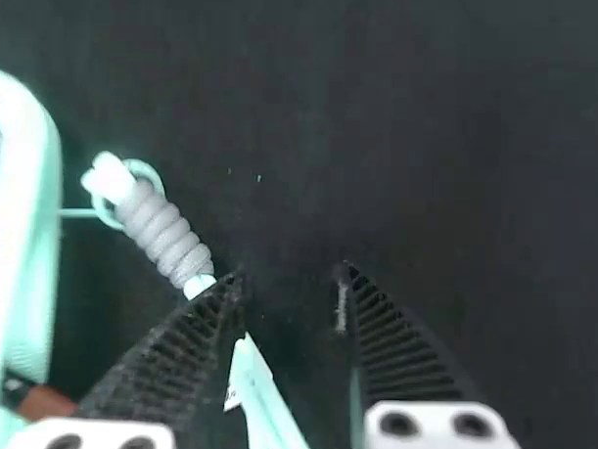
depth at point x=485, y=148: 18.2 centimeters
